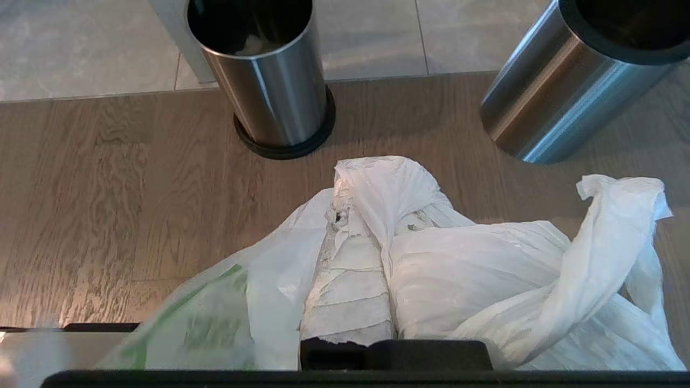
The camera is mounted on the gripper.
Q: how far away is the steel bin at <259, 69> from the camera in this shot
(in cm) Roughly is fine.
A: Roughly 51 cm
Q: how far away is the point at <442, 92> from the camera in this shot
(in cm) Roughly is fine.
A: Roughly 81 cm
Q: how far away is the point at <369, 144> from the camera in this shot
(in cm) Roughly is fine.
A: Roughly 77 cm
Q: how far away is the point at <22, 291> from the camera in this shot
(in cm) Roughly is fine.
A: Roughly 68 cm
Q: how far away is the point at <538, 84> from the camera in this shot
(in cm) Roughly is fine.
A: Roughly 61 cm
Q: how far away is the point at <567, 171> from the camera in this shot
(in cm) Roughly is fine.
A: Roughly 75 cm
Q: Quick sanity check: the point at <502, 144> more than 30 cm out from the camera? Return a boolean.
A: True
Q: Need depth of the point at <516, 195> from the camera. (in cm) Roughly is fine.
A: Roughly 73 cm
